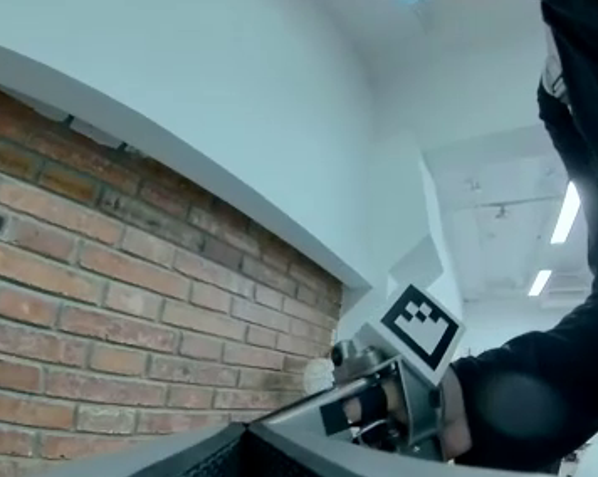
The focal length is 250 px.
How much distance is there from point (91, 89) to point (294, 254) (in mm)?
691

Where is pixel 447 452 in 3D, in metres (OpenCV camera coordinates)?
(0.123, 0.151, 0.141)

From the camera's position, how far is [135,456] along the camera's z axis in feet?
0.161

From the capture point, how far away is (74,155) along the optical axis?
1.243 feet

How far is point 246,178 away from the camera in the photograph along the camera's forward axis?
0.541 metres

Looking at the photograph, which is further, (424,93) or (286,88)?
(424,93)

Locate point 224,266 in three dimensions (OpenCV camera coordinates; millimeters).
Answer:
(-185, 65, 613)

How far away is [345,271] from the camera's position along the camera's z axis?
906 mm

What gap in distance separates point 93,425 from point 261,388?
1.475 feet

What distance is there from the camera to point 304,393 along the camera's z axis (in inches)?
30.34

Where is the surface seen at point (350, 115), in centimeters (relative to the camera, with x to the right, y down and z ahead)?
(24.1, -56.6, 117.6)

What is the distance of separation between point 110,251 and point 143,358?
224mm

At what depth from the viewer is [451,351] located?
159 millimetres

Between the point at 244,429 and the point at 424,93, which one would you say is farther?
the point at 424,93

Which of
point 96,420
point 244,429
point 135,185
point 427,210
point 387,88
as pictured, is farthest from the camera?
point 387,88

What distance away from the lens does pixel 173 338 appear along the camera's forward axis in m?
0.460

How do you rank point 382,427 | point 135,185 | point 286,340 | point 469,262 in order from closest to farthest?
point 382,427 < point 135,185 < point 286,340 < point 469,262

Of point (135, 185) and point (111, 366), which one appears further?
point (135, 185)

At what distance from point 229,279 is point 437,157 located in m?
1.267

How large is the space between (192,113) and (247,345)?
1.838ft

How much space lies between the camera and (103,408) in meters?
0.300

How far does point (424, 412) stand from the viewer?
0.130 metres

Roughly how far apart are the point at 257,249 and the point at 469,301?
6.731 metres
